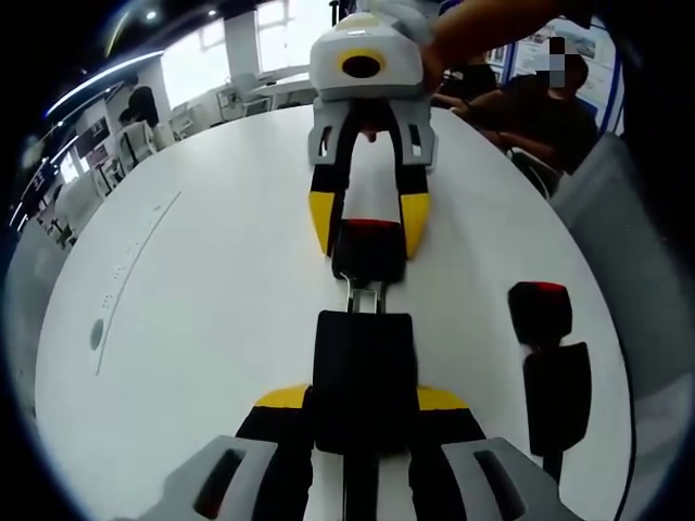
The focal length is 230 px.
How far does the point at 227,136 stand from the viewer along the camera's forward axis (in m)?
0.413

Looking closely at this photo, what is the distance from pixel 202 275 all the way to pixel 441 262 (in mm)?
209

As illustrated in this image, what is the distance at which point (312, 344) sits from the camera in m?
0.141

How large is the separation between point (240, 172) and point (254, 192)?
0.265 feet

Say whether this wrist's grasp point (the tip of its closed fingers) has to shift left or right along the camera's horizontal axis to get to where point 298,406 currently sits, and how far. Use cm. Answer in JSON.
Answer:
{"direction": "left", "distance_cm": 2.9}

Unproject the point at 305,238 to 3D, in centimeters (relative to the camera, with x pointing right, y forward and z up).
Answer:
(-4.6, 19.4, 3.5)

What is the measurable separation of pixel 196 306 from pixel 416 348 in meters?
0.174

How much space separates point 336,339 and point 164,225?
0.971 feet

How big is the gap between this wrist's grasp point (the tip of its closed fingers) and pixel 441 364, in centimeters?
5.2

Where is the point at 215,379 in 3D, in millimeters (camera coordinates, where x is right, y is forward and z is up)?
(-98, 124, -69)

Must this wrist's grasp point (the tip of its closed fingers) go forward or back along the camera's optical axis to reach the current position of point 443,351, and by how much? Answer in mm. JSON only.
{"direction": "forward", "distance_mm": 21}

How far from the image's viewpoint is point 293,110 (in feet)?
1.613

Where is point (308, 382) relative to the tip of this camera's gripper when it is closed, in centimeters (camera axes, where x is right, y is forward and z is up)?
(-3.3, 1.1, -0.4)

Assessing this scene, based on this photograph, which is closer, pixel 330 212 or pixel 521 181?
pixel 330 212

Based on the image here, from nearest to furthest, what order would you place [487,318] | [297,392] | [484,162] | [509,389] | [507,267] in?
[297,392] → [509,389] → [487,318] → [507,267] → [484,162]

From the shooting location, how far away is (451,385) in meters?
0.123

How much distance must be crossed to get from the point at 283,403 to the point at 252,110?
2440 millimetres

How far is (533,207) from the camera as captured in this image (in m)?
0.232

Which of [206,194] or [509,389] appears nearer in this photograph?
[509,389]

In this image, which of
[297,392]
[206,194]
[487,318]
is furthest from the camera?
[206,194]

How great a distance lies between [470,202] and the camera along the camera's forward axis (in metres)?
0.226

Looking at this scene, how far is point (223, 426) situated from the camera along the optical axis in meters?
0.106

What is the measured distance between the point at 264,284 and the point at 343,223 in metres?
0.077

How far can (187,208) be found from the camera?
238mm

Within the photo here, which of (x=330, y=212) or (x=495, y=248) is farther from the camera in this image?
(x=495, y=248)

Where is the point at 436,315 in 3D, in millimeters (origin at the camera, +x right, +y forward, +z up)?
(54, 151, -25)

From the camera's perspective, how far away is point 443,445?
5.5 centimetres
